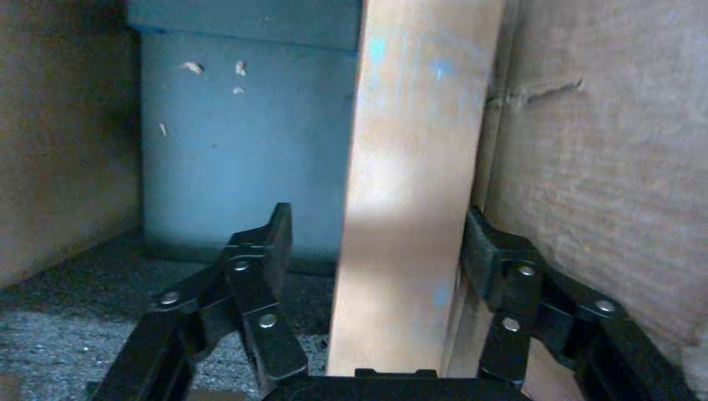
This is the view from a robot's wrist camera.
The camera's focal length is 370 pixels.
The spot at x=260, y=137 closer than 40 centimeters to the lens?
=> Yes
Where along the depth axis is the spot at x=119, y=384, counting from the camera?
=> 7.2 centimeters
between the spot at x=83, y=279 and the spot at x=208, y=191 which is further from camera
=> The spot at x=208, y=191
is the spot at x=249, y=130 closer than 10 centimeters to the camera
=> No
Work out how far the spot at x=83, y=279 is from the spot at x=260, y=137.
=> 15.3 centimeters
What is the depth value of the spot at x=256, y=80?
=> 26.3 centimeters
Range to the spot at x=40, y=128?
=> 23.3 centimeters
